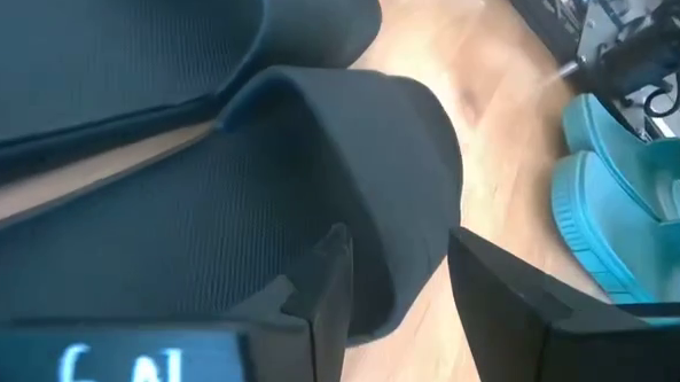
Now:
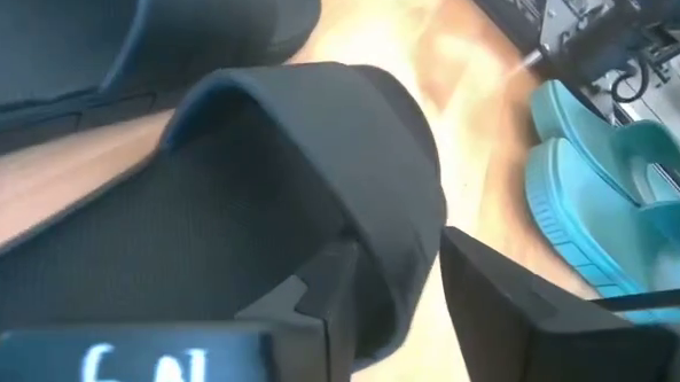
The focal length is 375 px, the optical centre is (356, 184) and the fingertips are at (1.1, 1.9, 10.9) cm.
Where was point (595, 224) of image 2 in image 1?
[615, 235]
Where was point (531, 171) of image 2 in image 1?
[558, 181]
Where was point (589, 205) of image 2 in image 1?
[611, 217]
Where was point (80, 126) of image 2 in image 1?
[188, 123]
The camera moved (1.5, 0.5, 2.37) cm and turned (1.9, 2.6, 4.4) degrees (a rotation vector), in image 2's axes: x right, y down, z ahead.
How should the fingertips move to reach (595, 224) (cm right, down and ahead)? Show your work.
Same point in image 1: (615, 235)
Lens distortion: small
Corrected for the turn = (615, 235) rotated by (-1.9, -2.6, -4.4) degrees = (595, 227)
Parallax in y = 227 − 224 = 3 px, too small to triangulate
Depth ≈ 25.7 cm
Right of the camera ≈ 16.6 cm
Down from the camera ≈ 2.7 cm
Offset = (right, down, depth) − fingertips = (16.6, 2.7, 25.7) − (1.1, 1.9, 10.9) = (15.5, 0.8, 14.8) cm
Between the fingers? no
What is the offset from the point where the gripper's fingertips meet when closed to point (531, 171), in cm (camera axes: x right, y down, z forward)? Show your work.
Same point in image 1: (558, 181)
Lens distortion: small
Corrected for the turn = (558, 181) rotated by (-1.9, -2.6, -4.4) degrees = (536, 179)
Parallax in y = 179 − 171 = 8 px, too small to triangulate
Depth ≈ 26.2 cm
Right of the camera = (x − centre x) × depth / focal length = (531 − 356) × 26.2 / 375 = 12.2 cm
Down from the camera = (y − centre y) × depth / focal length = (171 − 184) × 26.2 / 375 = -0.9 cm
Offset = (right, down, depth) − fingertips = (12.2, -0.9, 26.2) − (1.1, 1.9, 10.9) = (11.1, -2.8, 15.3) cm
Between the fingers? no
